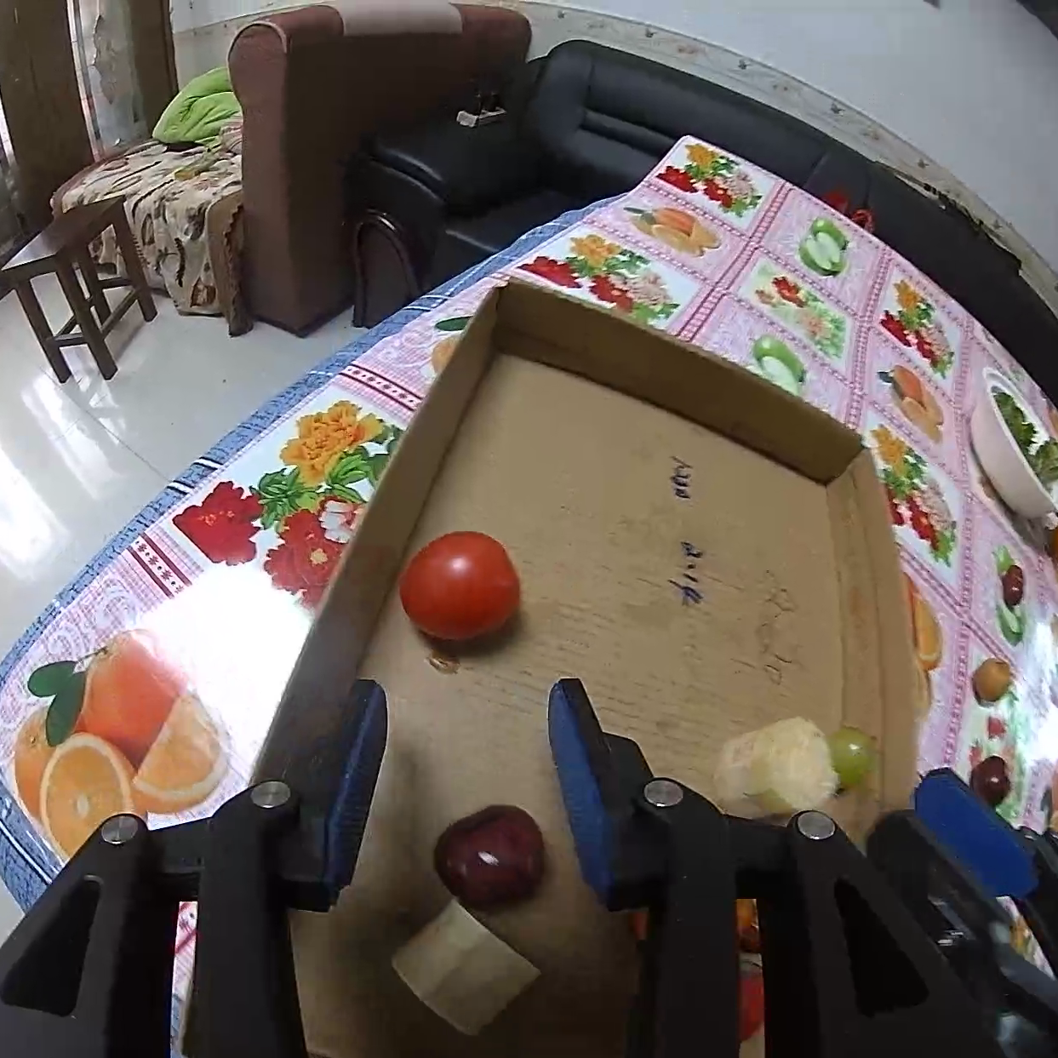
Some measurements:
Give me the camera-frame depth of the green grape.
14.8 cm
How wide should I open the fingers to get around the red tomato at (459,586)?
3.4 cm
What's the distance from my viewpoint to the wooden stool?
108.3 cm
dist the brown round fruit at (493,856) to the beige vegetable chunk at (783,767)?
8.9 cm
